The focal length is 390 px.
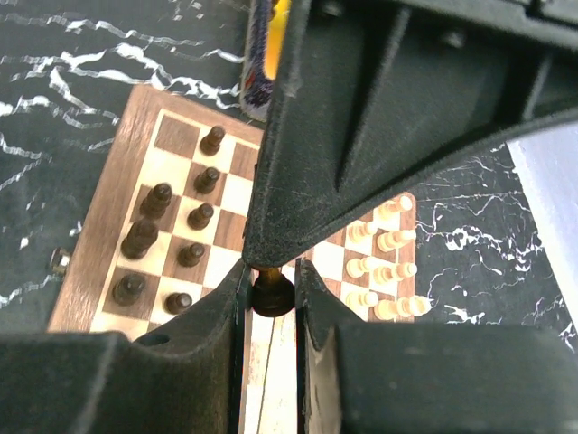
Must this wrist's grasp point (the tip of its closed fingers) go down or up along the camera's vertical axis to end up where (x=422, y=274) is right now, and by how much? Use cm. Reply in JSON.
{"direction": "down", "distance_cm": 4.2}

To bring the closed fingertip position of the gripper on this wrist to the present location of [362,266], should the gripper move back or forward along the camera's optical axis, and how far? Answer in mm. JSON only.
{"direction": "forward", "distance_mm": 177}

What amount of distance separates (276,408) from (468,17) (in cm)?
8.4

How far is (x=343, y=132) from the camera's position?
0.103 m

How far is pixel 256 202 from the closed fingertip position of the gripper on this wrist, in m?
0.043

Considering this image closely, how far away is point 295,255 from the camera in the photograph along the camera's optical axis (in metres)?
0.120

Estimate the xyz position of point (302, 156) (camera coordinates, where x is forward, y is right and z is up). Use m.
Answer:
(0.106, 0.004, 0.016)

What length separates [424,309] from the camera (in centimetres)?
30.1

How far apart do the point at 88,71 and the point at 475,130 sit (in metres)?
0.308

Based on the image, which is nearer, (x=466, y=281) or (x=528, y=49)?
(x=528, y=49)

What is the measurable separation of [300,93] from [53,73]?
281mm

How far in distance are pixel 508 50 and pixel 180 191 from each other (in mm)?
240

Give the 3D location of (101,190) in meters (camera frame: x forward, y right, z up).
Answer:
(0.266, -0.127, 0.018)

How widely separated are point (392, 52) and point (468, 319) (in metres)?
0.412

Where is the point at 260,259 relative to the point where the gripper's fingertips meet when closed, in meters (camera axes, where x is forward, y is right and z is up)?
(-0.029, -0.003, 0.006)

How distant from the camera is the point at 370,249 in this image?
360 millimetres

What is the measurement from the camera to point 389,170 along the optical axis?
0.356 ft

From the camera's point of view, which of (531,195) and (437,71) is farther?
(531,195)

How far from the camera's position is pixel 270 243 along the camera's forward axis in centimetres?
11.8

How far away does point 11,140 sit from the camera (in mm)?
271

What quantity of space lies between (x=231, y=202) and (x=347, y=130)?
214mm

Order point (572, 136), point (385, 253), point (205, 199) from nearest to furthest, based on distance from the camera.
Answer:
point (205, 199), point (385, 253), point (572, 136)

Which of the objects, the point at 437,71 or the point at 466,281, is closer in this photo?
the point at 437,71

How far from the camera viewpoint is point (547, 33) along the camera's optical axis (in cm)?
8.3

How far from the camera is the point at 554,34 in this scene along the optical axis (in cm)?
8.3

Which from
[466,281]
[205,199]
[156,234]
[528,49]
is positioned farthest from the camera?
[466,281]

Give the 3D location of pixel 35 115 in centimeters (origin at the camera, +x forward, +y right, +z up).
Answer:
(28.4, -18.3, 7.3)
